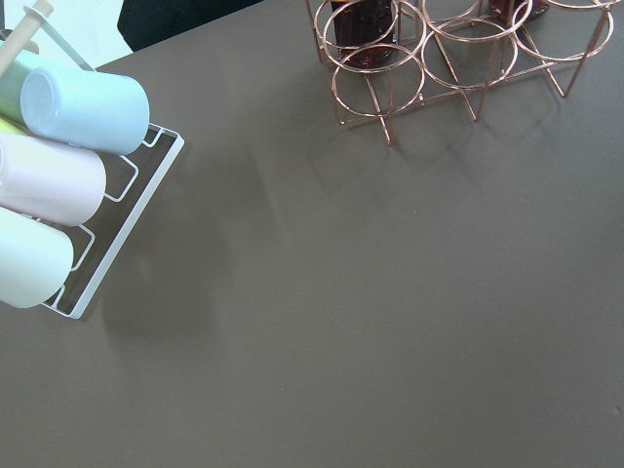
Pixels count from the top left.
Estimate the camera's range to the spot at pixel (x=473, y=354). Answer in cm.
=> about 38.3cm
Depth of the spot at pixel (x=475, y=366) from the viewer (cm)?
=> about 38.0cm
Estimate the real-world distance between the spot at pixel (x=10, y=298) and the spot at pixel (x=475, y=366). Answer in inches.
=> about 15.1in
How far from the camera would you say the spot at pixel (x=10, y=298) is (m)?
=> about 0.364m
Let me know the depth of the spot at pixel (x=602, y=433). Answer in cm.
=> about 34.6cm
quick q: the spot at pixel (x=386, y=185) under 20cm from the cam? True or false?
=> false
